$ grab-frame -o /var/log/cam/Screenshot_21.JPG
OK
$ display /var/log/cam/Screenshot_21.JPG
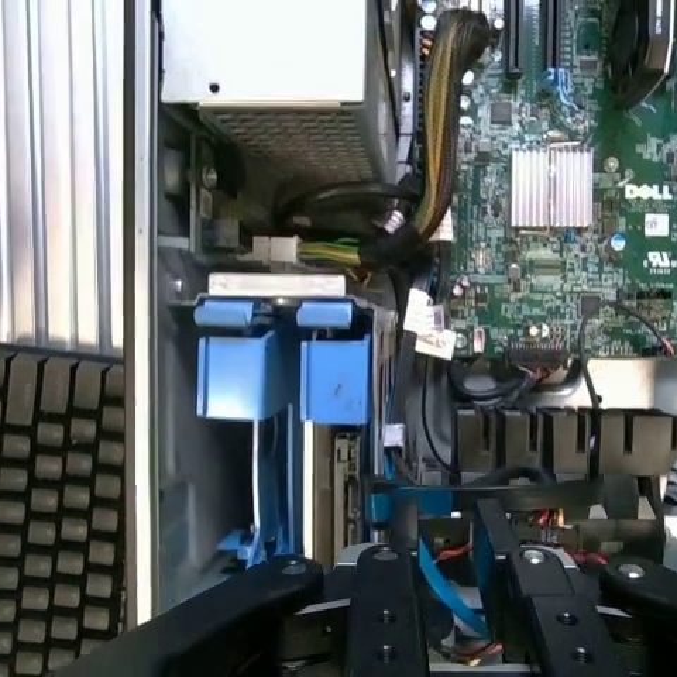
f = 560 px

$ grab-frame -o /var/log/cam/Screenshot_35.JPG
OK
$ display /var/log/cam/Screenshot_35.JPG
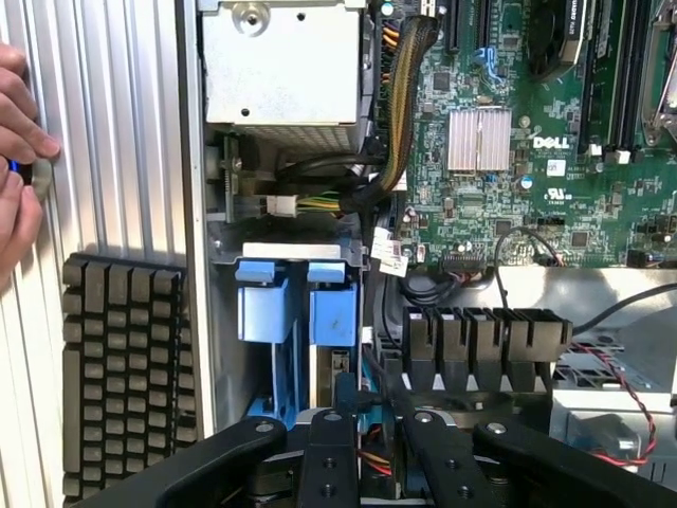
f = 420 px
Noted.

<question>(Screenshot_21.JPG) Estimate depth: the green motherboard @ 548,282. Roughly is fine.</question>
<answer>312 mm</answer>
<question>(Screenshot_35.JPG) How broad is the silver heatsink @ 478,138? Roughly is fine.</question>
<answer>43 mm</answer>
